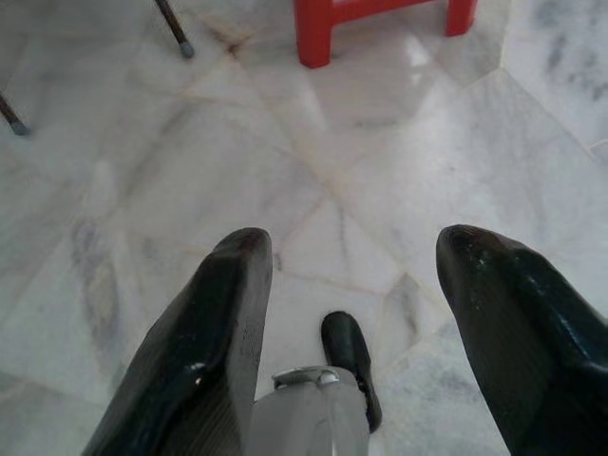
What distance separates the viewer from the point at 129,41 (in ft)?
2.831

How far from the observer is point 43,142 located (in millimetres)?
852

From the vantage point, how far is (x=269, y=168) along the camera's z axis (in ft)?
2.409

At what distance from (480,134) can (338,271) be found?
0.353m

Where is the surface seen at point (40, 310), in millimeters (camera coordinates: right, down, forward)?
(-517, 161, 750)

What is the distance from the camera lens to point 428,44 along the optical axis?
748 mm

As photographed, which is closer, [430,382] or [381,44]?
[430,382]

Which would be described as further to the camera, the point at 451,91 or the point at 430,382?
the point at 451,91

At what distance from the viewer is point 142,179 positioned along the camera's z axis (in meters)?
0.788

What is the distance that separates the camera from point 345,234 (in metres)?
0.684

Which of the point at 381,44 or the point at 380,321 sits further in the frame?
the point at 381,44

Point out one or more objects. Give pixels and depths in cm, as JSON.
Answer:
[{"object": "floor", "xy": [313, 190], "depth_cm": 70.9}]

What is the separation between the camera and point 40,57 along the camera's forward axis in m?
0.886

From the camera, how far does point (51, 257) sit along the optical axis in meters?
0.776

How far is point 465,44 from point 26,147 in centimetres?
95.1

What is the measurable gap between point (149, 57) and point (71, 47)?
19.6 cm

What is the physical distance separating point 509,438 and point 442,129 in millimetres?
699

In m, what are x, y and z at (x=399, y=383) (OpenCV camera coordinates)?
(0.150, 0.250, 0.620)
